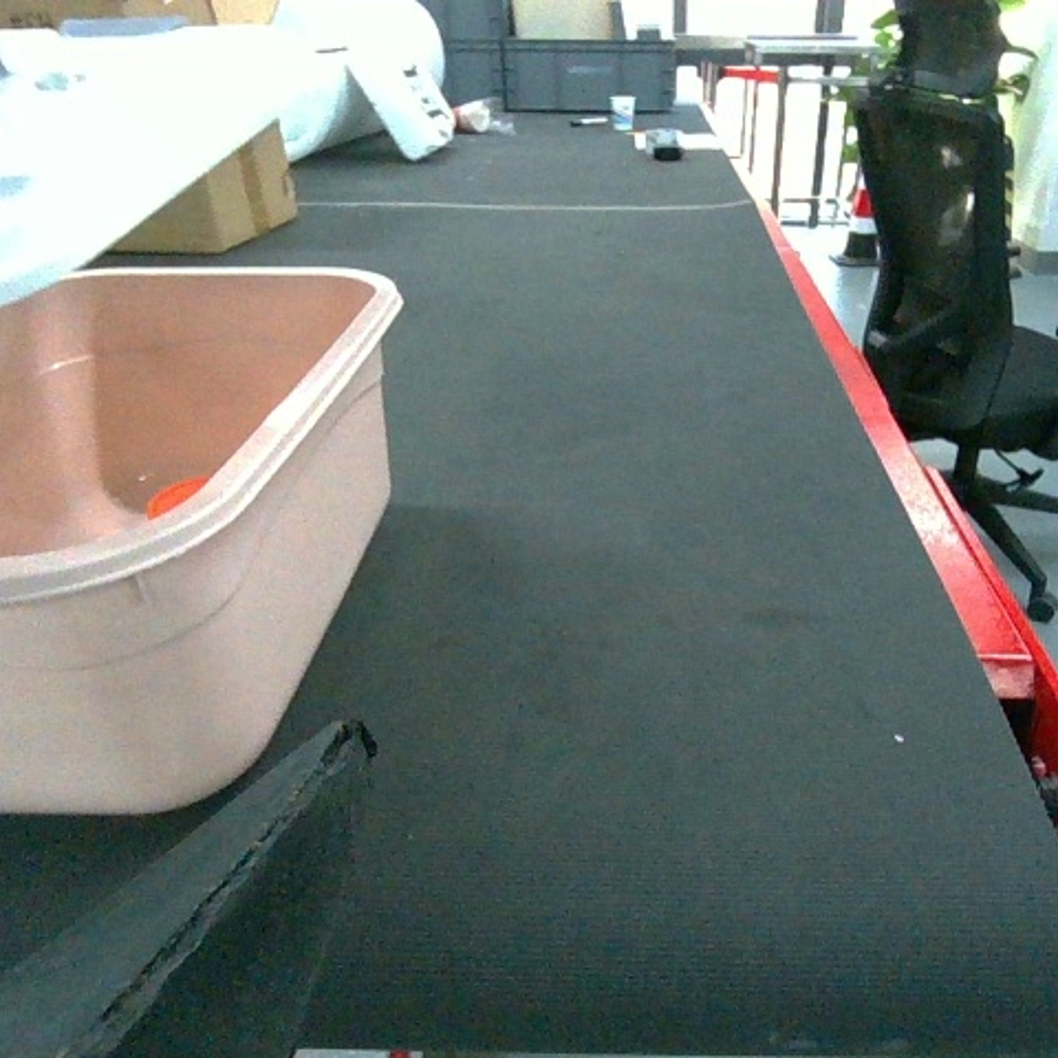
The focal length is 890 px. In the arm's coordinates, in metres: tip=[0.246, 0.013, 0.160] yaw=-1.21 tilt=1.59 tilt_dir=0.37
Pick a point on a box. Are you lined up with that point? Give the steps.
Box: pixel (117, 655)
Where the gripper would land if lowered straight down: below the image
Gap right in the image ≈ -0.183 m
Gap up in the image ≈ 0.157 m
Image right, in the arm's axes = (cos(yaw), sin(yaw)) = (cos(-1.21), sin(-1.21)) = (0.353, -0.936)
Image up, in the arm's axes = (-sin(yaw), cos(yaw)) = (0.936, 0.353)
Move = gap right × image right + gap up × image up = -0.183 × (0.353, -0.936) + 0.157 × (0.936, 0.353) = (0.082, 0.227) m
Target = tip + move = (0.246, 0.013) + (0.082, 0.227) = (0.328, 0.240) m
Distance to move = √(0.082² + 0.227²) = 0.241 m
Lined up (within 0.02 m)? 0.241 ≥ 0.02, so no
